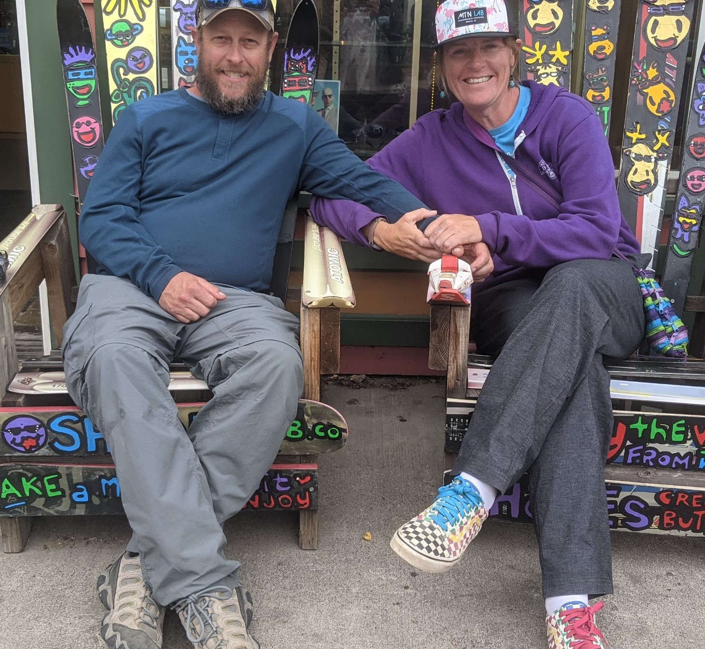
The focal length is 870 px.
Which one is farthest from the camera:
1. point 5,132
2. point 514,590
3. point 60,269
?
point 5,132

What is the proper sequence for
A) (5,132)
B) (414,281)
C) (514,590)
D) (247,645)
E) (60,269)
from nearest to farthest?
(247,645), (514,590), (60,269), (414,281), (5,132)

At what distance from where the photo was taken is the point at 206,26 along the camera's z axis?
2.14m

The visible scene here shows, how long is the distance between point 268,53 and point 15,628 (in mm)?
1454

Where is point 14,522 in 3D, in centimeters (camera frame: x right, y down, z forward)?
(-78, 46, 206)

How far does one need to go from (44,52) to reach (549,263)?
1617mm

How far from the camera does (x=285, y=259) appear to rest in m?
2.40

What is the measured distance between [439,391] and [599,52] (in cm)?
121

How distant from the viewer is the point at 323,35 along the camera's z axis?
274 cm

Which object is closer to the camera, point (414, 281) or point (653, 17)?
point (653, 17)

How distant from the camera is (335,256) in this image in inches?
83.6

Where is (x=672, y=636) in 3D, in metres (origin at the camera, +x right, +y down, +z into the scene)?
(0.68, 0.66, 1.85)

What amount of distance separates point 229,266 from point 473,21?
0.84 metres

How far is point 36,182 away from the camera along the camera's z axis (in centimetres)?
274

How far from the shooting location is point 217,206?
2170 mm

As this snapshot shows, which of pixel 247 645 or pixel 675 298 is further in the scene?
pixel 675 298

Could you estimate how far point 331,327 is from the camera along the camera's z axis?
190cm

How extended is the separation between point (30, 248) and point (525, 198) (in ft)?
4.13

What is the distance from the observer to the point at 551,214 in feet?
7.17

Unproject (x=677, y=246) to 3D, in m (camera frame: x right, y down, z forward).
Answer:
(0.97, -0.23, 2.57)

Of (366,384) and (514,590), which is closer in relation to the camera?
(514,590)

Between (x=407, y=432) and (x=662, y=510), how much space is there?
2.90 ft

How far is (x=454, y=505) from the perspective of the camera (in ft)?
5.82
